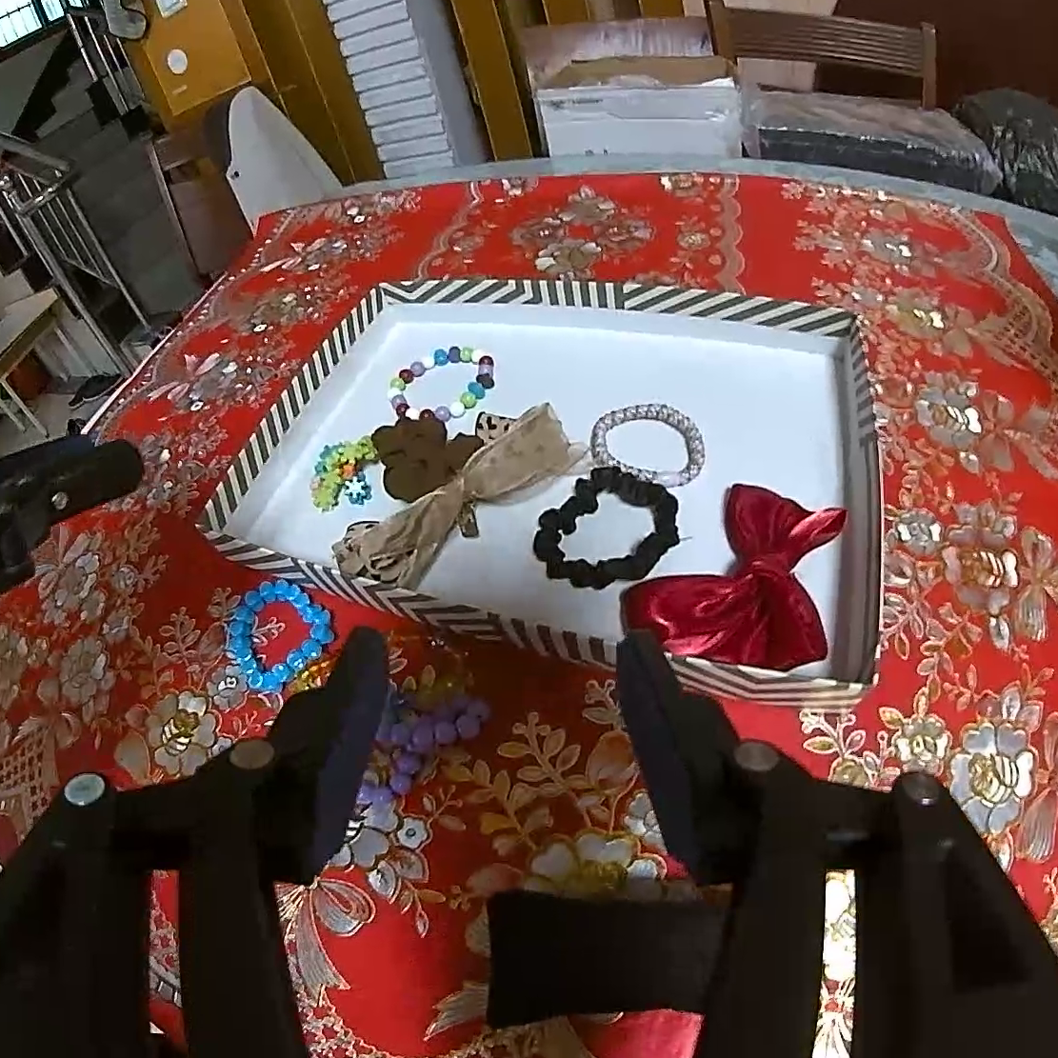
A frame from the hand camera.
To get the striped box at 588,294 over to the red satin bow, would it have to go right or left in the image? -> right
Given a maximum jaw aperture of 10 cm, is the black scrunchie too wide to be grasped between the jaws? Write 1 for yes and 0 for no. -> 0
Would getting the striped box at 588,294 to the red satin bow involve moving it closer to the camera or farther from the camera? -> closer
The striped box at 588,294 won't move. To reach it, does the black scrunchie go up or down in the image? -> up
